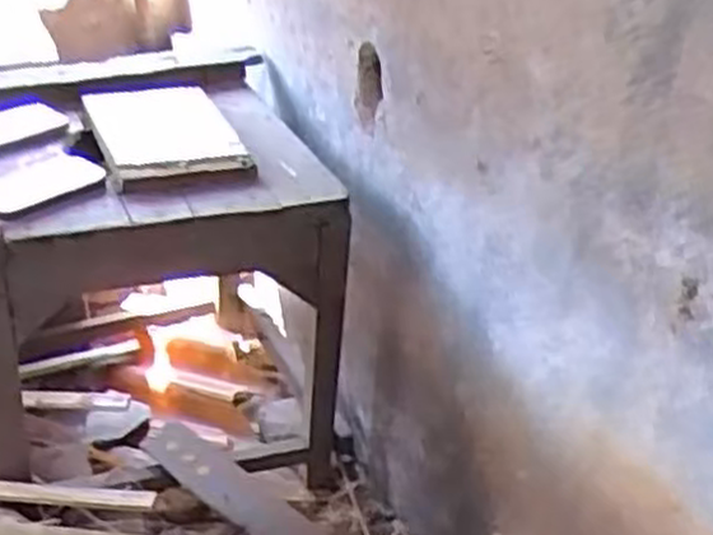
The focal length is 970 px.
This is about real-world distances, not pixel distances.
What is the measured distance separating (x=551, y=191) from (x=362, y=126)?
1.330ft

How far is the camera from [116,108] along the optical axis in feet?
4.43

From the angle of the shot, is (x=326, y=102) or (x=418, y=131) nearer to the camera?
(x=418, y=131)

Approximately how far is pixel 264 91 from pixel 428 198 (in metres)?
0.49

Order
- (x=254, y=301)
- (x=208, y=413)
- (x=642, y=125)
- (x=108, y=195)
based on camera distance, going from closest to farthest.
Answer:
(x=642, y=125)
(x=108, y=195)
(x=208, y=413)
(x=254, y=301)

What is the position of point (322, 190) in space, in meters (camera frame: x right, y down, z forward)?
(-0.039, -0.090, 1.124)

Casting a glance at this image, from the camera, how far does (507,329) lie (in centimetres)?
94.8

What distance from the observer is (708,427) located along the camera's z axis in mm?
719

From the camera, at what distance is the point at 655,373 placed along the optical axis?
0.76m

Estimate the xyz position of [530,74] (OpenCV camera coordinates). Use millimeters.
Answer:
(153, -170, 856)

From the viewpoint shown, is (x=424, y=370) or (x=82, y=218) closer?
(x=82, y=218)

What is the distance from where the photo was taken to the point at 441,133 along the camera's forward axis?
1018 millimetres

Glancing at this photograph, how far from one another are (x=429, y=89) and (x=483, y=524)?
474 mm

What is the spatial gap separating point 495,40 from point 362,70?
35.6 centimetres

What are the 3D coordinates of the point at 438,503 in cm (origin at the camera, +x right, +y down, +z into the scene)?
(9.9, 28.4, 116.5)

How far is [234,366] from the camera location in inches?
60.98

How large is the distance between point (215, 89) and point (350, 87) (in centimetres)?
25.3

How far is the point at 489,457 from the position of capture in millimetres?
1030

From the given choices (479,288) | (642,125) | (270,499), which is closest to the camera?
(642,125)

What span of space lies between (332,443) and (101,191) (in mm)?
481

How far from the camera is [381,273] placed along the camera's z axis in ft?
3.87

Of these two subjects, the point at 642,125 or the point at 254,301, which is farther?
the point at 254,301

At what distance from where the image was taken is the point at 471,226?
3.241 ft
